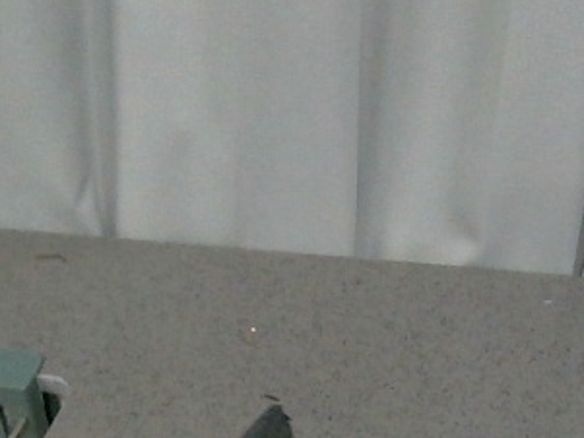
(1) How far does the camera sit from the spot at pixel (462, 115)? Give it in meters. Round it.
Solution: I'd estimate 0.59 m.
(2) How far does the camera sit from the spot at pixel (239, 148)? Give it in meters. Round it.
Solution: I'd estimate 0.63 m.
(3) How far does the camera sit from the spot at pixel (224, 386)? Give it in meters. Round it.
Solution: I'd estimate 0.51 m.
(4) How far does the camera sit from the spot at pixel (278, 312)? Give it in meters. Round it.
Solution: I'd estimate 0.58 m.
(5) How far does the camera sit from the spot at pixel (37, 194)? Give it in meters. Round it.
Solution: I'd estimate 0.69 m.
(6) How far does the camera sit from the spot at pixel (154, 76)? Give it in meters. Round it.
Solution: I'd estimate 0.62 m.
